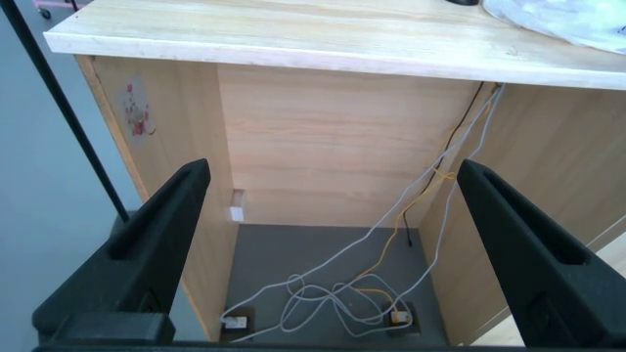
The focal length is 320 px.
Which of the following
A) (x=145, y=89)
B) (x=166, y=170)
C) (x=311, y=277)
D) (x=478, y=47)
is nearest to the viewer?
(x=478, y=47)

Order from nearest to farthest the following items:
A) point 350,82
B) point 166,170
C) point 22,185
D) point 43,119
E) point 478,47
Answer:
point 478,47 < point 166,170 < point 350,82 < point 22,185 < point 43,119

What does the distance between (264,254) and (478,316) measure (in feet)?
2.328

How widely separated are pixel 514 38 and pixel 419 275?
971 millimetres

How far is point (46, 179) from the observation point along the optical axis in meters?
1.361

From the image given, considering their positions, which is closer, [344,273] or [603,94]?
[603,94]

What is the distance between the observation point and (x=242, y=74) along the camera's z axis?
33.38 inches

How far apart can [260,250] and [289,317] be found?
258 millimetres

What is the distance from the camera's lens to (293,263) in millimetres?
1192

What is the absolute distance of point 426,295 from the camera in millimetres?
1152

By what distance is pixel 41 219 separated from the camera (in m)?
1.249

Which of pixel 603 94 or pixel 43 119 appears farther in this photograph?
pixel 43 119

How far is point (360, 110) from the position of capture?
0.935 meters

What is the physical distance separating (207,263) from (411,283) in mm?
723

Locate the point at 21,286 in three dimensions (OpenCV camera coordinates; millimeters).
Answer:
(-961, 342, 1096)

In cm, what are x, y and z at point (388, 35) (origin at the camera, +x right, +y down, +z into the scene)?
(8.3, -15.8, 34.9)

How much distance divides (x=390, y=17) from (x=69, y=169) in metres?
1.511

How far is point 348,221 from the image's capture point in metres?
1.290

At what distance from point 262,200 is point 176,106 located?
0.662 meters

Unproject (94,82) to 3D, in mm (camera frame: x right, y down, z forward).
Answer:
(-234, -109, 354)

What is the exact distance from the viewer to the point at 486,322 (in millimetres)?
890

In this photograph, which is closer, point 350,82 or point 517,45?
point 517,45

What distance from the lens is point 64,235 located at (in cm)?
121.0
